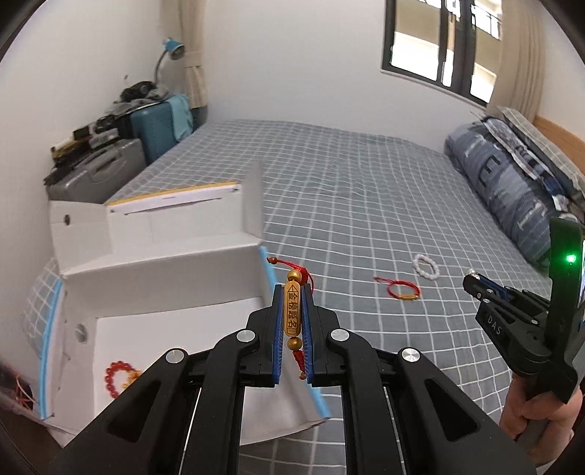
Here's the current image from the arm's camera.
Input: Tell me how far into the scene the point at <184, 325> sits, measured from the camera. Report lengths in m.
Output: roughly 0.32 meters
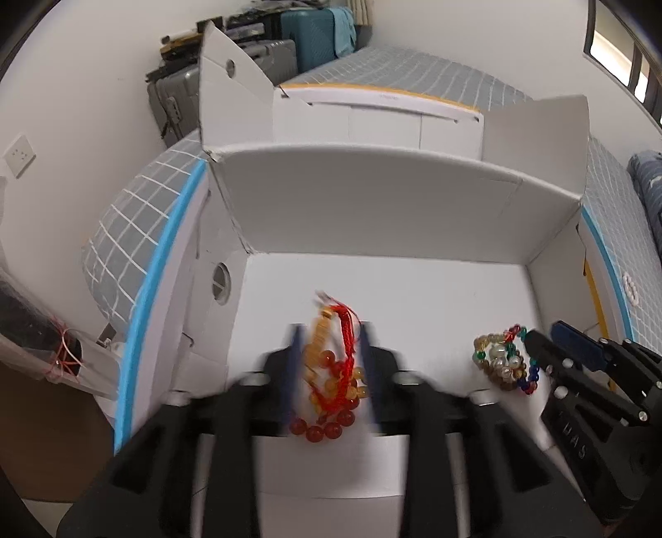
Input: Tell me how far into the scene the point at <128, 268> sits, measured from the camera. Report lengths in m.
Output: roughly 0.24 meters
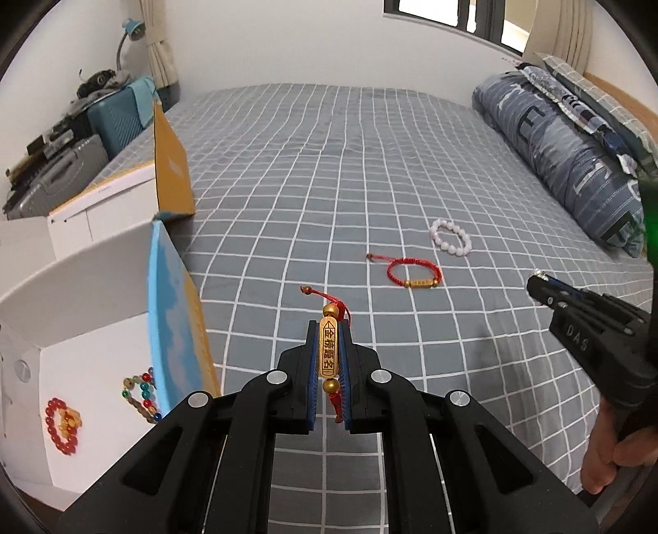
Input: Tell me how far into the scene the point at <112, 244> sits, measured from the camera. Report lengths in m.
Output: roughly 0.17 meters
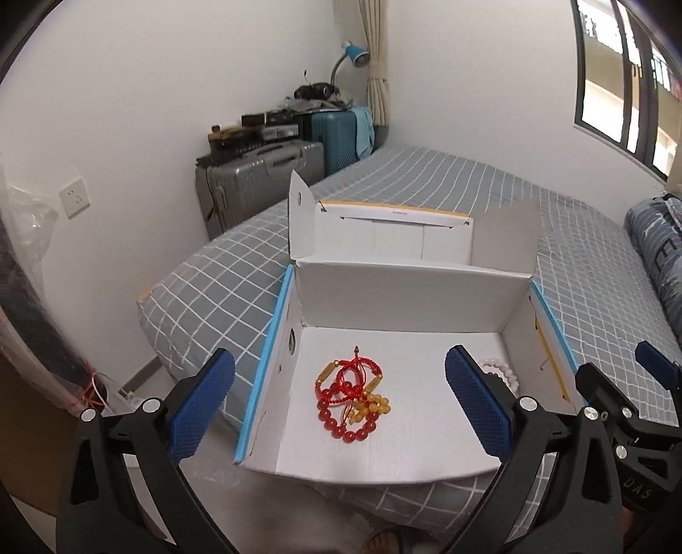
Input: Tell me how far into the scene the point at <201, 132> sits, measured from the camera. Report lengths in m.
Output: roughly 0.72 meters
